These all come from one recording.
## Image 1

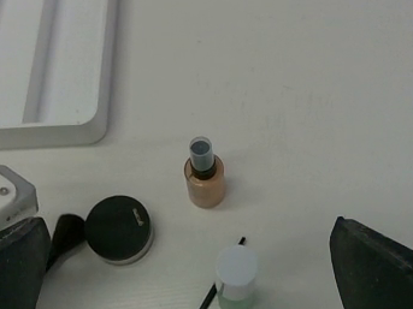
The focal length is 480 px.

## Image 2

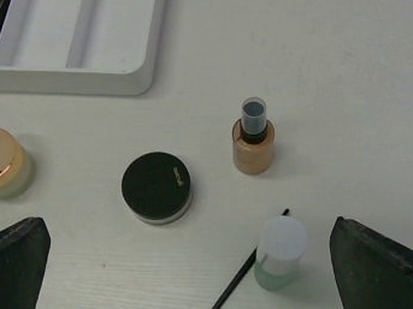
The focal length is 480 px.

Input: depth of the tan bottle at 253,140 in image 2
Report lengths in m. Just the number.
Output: 0.390
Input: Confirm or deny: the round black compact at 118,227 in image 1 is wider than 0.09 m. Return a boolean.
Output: false
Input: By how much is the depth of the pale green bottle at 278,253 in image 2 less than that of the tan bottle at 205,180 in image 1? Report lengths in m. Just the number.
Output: 0.128
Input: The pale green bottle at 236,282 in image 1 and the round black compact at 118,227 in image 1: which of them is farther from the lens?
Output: round black compact
